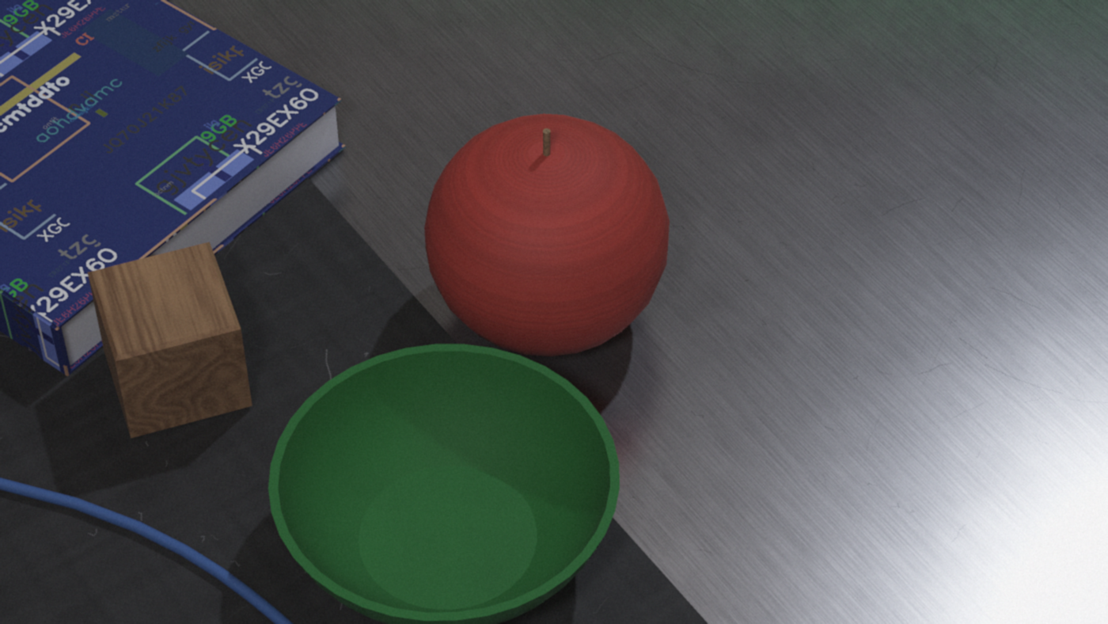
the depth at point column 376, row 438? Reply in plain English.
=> Relative to the camera, point column 376, row 438 sits at a depth of 0.792 metres.
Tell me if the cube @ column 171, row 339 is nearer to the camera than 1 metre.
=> yes
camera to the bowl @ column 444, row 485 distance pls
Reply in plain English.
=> The z-distance from the camera to the bowl @ column 444, row 485 is 0.791 metres.
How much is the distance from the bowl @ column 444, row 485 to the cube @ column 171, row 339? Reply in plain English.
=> The real-world distance between the bowl @ column 444, row 485 and the cube @ column 171, row 339 is approximately 0.101 metres.
